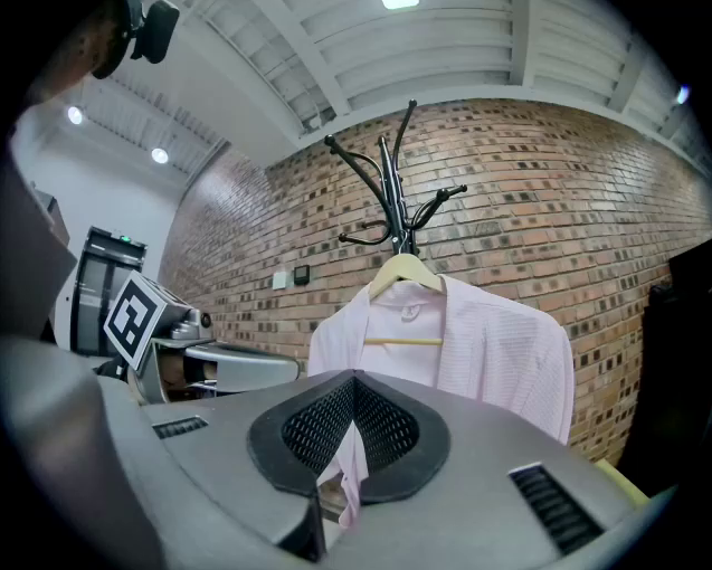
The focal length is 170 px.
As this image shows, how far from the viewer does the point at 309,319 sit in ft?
3.029

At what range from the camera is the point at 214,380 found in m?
0.104

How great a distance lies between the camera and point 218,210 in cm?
167.9

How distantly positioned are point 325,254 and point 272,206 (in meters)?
0.748

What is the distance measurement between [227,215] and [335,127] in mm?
1464

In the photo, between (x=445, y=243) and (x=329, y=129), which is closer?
(x=445, y=243)

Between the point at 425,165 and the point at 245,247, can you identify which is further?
the point at 245,247

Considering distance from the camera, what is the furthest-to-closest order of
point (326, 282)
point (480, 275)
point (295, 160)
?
point (295, 160), point (326, 282), point (480, 275)

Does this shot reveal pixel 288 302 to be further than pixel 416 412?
Yes

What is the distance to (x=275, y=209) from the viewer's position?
3.926 ft

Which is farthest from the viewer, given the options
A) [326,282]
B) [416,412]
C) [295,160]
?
[295,160]

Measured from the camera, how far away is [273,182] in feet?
4.264

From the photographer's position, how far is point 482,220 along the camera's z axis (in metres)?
0.657

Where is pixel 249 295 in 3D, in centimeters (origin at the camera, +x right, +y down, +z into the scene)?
(-79.8, 8.4, 114.6)

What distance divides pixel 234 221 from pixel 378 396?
197.2 cm

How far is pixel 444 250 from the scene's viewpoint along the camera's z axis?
69.9 cm

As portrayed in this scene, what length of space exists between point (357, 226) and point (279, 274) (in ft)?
1.927

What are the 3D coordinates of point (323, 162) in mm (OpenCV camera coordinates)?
(-248, -944, 1117)

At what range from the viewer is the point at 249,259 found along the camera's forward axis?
1.218 meters

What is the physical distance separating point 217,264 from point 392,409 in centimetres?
201.3

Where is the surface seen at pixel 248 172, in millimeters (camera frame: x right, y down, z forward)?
(-1272, -1330, 1569)

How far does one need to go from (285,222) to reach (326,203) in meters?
0.347

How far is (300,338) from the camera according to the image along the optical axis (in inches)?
36.40
